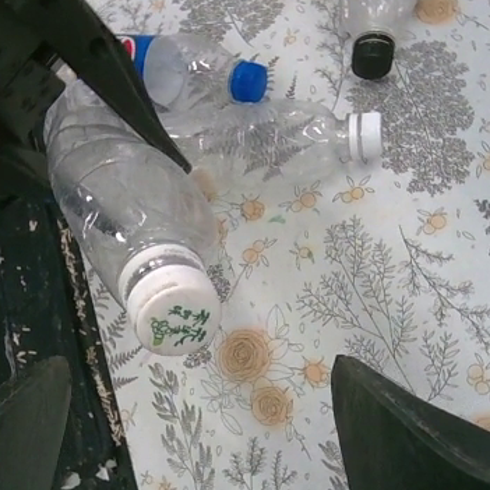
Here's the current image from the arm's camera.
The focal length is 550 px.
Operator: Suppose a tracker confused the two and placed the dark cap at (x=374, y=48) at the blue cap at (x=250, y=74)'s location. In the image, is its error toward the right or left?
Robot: left
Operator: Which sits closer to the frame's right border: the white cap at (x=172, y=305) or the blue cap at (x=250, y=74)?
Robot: the blue cap
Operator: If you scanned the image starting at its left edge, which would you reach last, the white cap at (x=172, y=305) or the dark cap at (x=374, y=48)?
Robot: the dark cap
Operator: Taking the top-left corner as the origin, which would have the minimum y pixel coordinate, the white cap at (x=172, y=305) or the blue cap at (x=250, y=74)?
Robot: the blue cap
